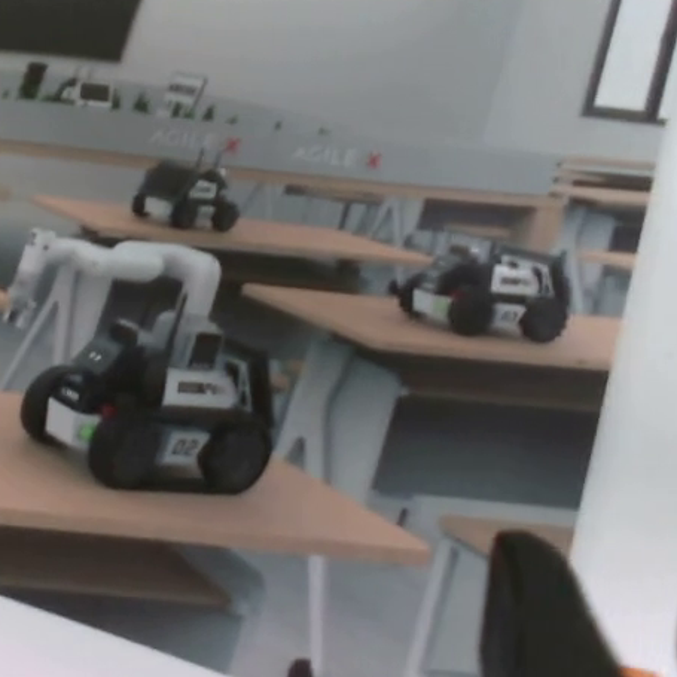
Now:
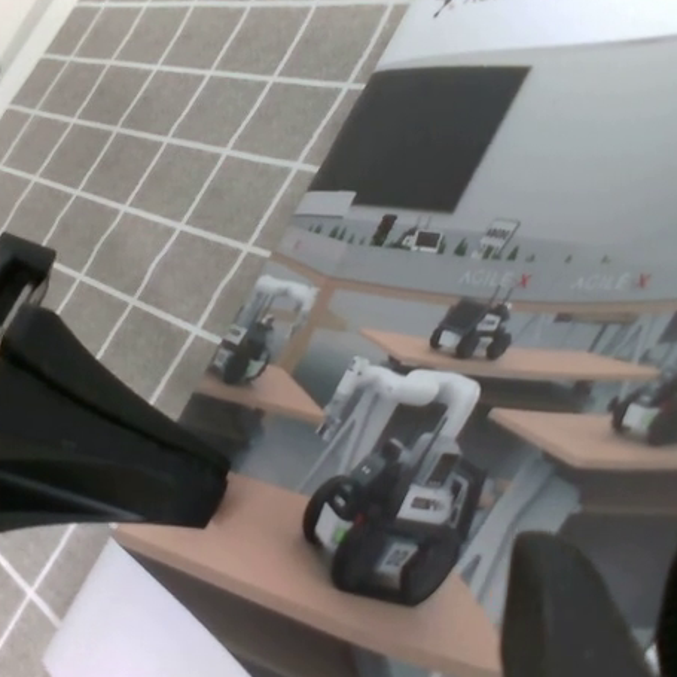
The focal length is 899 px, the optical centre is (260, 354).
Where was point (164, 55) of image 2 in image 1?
out of view
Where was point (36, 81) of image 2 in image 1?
out of view
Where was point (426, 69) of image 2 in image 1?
out of view
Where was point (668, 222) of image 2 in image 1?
[266, 53]
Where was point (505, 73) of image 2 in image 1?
out of view
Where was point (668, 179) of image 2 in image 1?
[262, 13]
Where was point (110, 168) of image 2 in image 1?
out of view
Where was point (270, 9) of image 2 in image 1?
out of view
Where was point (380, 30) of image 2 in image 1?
out of view
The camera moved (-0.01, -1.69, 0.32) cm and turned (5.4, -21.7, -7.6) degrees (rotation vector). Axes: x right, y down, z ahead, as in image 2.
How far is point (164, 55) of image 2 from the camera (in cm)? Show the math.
In image 1: out of view, so can't triangulate
Depth by eye ≈ 44.5 cm
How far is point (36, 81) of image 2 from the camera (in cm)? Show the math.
In image 1: out of view, so can't triangulate
Depth by eye ≈ 53.2 cm
